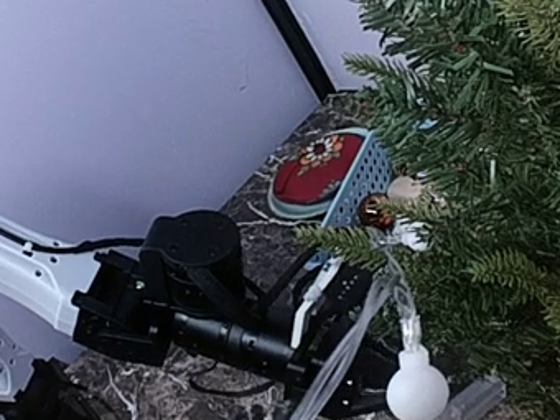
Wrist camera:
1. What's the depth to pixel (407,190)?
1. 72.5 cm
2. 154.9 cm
1.
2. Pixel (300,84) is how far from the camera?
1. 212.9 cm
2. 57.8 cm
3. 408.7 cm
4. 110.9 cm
4.
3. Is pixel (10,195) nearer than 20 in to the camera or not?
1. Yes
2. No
2.
